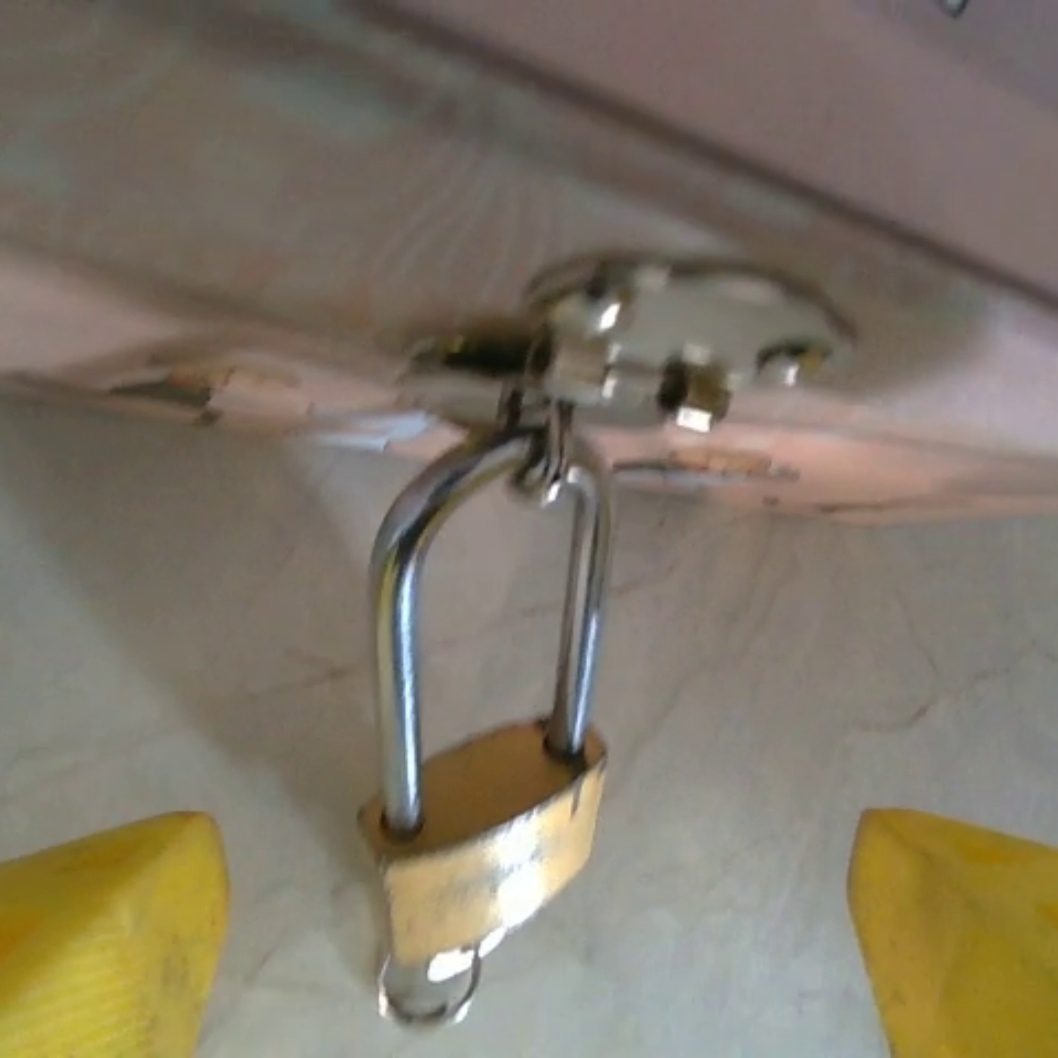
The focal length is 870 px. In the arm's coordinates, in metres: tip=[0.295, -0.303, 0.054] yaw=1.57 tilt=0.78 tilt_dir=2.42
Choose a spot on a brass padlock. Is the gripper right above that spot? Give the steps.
Brass padlock: at (488, 834)
Going straight down, the gripper lands at: (519, 852)
Error right in the picture ≈ -0.005 m
Error up in the picture ≈ 0.003 m
Picture right, in the arm's axes = (cos(yaw), sin(yaw)) = (cos(1.57), sin(1.57)) = (0.001, 1.000)
Picture up, in the arm's axes = (-sin(yaw), cos(yaw)) = (-1.000, 0.001)
Move = error right · picture right + error up · picture up = -0.005 · (0.001, 1.000) + 0.003 · (-1.000, 0.001) = (-0.003, -0.005) m
New position = tip + move = (0.295, -0.303) + (-0.003, -0.005) = (0.292, -0.308) m
Length of the move = √((-0.003)² + (-0.005)²) = 0.006 m
Lined up (within 0.02 m)? 0.006 < 0.02, so yes
